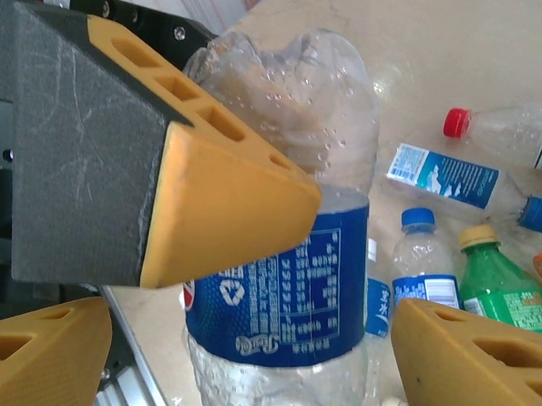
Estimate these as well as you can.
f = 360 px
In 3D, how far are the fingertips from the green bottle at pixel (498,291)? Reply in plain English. Measured from the fingertips, the green bottle at pixel (498,291) is 28.2 centimeters away.
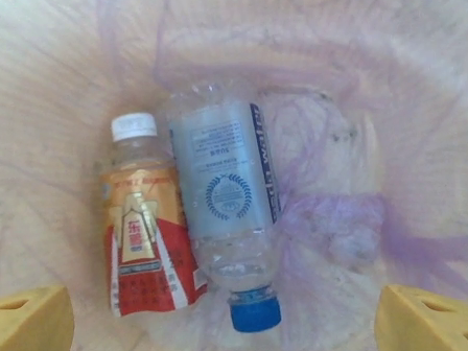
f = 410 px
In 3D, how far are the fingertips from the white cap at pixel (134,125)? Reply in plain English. Measured from the fingertips, the white cap at pixel (134,125) is 20.1 centimeters away.
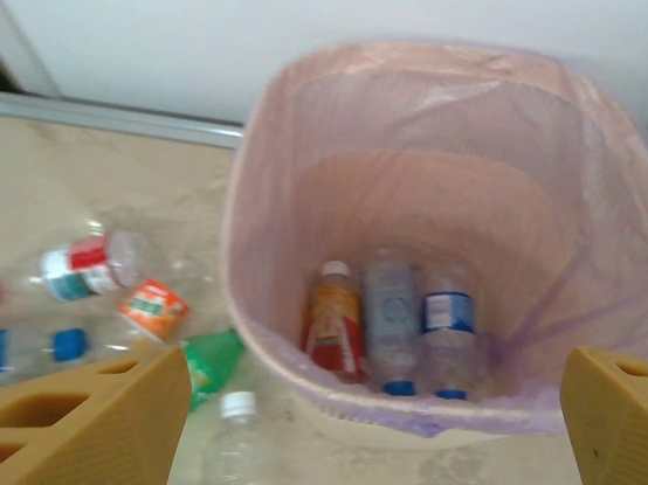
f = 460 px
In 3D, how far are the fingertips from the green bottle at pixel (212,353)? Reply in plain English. Measured from the fingertips, the green bottle at pixel (212,353) is 39.0 centimeters away.
